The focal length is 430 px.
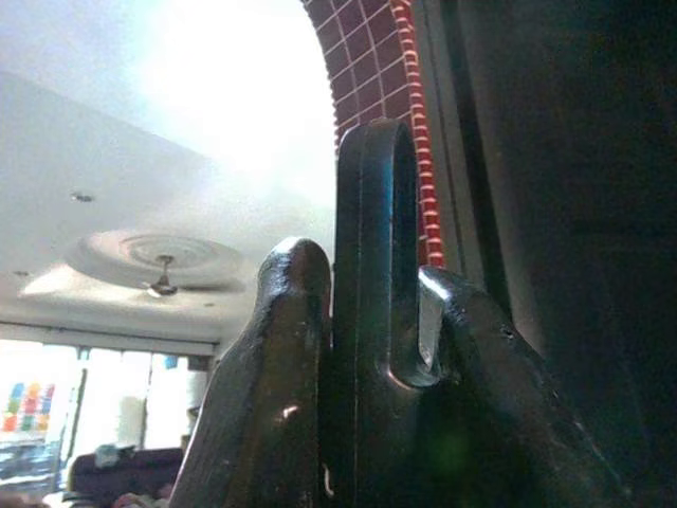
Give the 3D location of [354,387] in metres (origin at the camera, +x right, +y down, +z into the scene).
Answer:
(0.002, 0.023, 0.072)

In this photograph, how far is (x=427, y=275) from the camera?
9.0 centimetres

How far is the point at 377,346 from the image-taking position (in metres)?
0.075

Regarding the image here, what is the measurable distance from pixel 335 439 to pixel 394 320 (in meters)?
0.023

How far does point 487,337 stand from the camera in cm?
6.7

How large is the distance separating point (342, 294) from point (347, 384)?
18 mm

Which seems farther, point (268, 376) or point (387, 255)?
point (387, 255)

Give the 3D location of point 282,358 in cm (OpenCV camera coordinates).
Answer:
(-0.9, 1.5, 6.1)

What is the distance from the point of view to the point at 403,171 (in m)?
0.091

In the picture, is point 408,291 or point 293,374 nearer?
point 293,374

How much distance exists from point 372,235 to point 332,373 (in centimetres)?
2.8

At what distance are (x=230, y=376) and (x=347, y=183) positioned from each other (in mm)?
48

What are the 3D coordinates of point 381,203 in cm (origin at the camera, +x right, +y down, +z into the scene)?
(0.8, -1.0, 8.8)

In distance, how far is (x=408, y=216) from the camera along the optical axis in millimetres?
90

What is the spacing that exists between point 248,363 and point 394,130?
0.059 m

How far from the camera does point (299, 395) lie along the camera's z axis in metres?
0.059

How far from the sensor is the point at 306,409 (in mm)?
58

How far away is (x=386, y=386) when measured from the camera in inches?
2.78

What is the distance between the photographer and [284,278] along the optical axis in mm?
74
